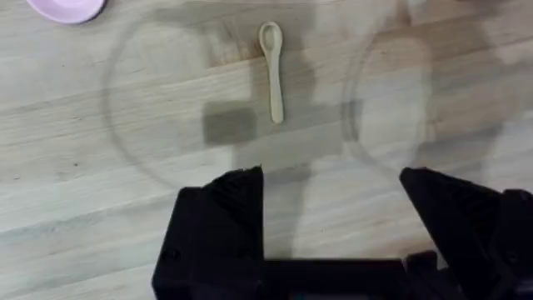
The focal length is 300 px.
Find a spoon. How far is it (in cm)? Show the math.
Location: (272, 70)
Opposite edges: (270, 22), (271, 119)
Span in the image = sqrt((271 - 270)^2 + (119 - 22)^2) = 97 px
True span ≈ 10.7 cm
Depth = focal length * true span / span in the image = 300 * 10.7 / 97 = 33.1 cm
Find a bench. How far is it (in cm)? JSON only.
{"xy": [101, 200], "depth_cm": 36.6}
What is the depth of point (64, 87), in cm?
32.4
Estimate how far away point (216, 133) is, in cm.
35.9
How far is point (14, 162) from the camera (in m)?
0.341
